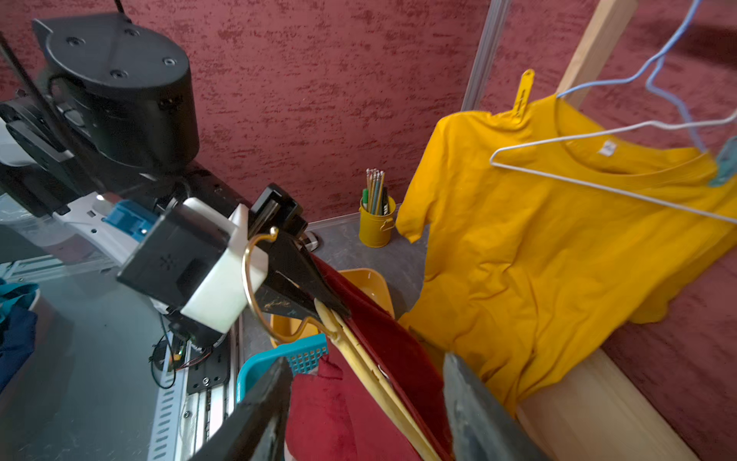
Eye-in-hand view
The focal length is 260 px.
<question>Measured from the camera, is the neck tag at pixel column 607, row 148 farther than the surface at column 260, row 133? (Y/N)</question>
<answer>N</answer>
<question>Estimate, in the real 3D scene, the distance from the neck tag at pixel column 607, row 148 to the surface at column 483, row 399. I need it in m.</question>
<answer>0.399 meters</answer>
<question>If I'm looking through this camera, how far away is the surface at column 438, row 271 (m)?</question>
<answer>0.598 meters</answer>
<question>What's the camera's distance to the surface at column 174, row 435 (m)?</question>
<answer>0.433 meters</answer>
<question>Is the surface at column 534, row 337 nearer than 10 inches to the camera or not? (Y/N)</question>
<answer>N</answer>
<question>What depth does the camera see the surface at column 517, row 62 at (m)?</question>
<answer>0.613 meters</answer>
